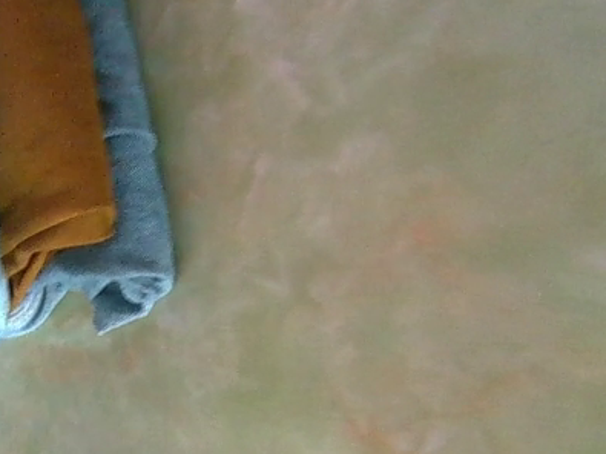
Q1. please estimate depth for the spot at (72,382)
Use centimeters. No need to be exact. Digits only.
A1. 32

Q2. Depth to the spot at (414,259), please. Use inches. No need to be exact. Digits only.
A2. 7

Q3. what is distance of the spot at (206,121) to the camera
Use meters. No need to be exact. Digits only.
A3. 0.25

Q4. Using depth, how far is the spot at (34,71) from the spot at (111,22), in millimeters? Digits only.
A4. 48

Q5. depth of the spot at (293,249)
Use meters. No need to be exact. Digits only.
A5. 0.22

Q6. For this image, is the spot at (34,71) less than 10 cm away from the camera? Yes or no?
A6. No

